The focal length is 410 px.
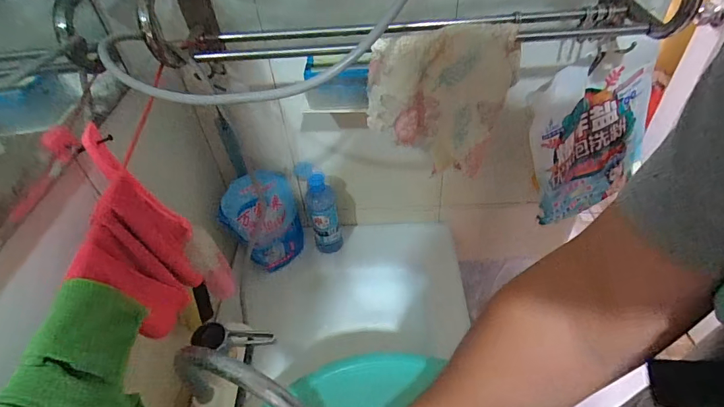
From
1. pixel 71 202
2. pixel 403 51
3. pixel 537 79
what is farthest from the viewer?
pixel 537 79

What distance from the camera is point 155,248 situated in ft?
1.297

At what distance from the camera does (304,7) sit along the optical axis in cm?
51.0

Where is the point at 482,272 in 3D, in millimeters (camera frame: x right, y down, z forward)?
(264, 152, 896)

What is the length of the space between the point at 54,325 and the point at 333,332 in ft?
1.577

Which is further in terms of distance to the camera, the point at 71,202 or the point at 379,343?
the point at 379,343

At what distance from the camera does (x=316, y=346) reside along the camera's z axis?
2.333 feet

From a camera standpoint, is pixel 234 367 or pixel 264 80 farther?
pixel 264 80

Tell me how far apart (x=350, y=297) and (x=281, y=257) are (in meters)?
0.139

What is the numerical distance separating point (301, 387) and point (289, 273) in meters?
0.245

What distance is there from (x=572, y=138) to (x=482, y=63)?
0.723ft

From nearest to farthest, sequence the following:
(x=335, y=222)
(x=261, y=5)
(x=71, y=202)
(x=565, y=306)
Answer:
1. (x=565, y=306)
2. (x=71, y=202)
3. (x=261, y=5)
4. (x=335, y=222)

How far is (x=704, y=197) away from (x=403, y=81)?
0.307 meters

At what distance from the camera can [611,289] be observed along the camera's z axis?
288 mm

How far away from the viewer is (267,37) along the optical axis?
0.499m

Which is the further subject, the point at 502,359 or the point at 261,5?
the point at 261,5

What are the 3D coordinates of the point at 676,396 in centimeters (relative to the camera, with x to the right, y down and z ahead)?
(20.2, 12.4, 26.4)

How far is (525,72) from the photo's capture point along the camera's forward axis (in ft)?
1.842

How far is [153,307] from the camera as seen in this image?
15.22 inches

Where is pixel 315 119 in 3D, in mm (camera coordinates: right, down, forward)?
(-70, -126, 618)

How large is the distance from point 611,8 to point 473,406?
458 mm

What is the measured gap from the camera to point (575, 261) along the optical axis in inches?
12.33

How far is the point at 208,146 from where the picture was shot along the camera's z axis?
25.23 inches
